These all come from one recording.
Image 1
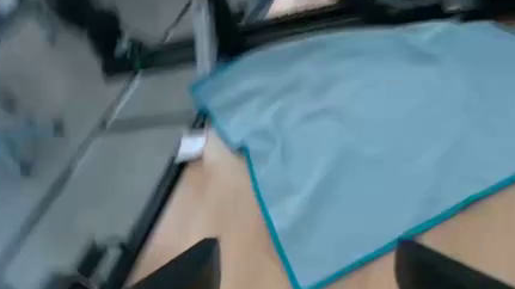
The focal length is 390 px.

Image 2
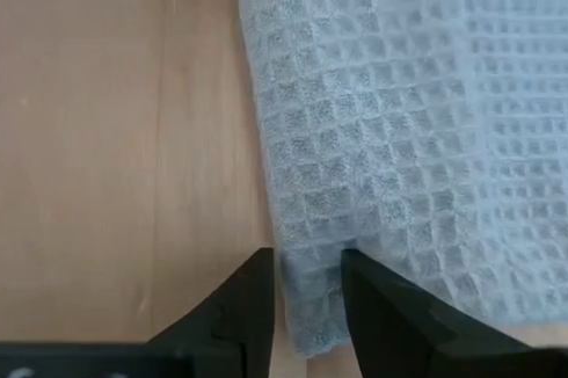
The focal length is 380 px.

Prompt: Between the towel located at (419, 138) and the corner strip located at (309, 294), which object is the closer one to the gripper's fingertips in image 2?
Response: corner strip

